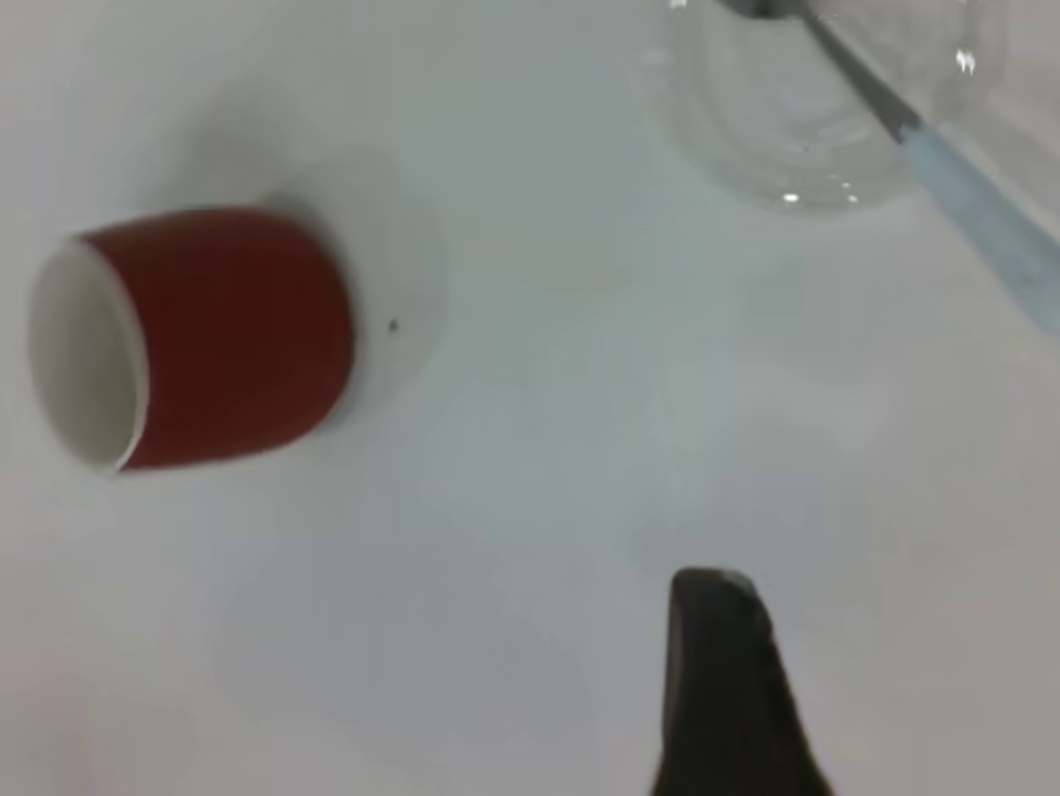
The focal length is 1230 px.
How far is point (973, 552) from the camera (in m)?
0.306
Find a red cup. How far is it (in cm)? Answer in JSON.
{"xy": [190, 332], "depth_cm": 39.7}
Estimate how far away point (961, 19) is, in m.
0.282
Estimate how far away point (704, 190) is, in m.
0.339
